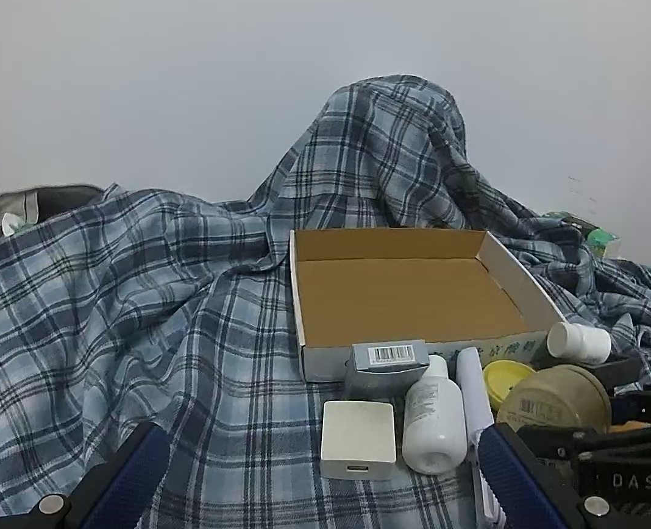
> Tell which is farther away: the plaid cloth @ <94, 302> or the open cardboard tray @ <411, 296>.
the open cardboard tray
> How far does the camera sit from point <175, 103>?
45.3 centimetres
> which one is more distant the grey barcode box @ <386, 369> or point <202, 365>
point <202, 365>
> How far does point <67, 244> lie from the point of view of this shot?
30.6 centimetres
